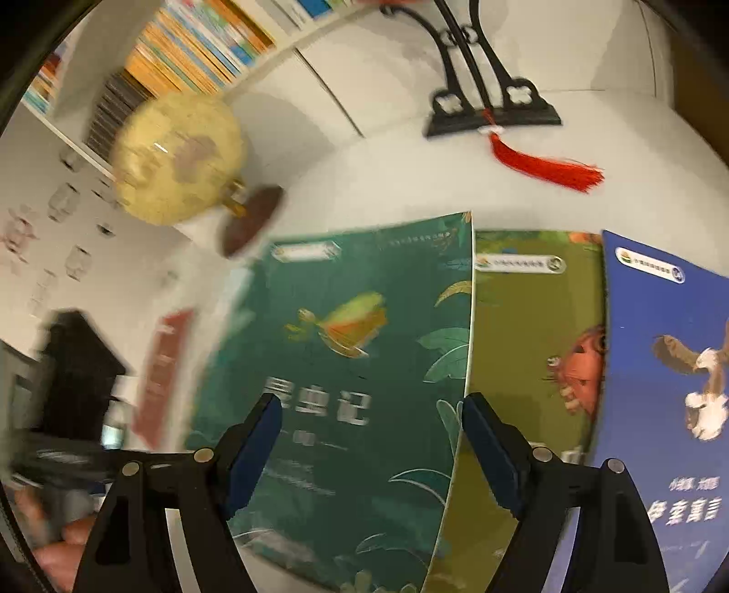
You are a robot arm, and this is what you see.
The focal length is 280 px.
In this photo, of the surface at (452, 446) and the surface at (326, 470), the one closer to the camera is the surface at (452, 446).
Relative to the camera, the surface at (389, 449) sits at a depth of 0.13 m.
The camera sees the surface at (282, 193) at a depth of 0.37 m.
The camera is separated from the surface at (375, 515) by 0.12 m.
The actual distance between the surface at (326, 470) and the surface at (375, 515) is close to 0.04 m.
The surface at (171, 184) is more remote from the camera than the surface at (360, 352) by 0.06 m.
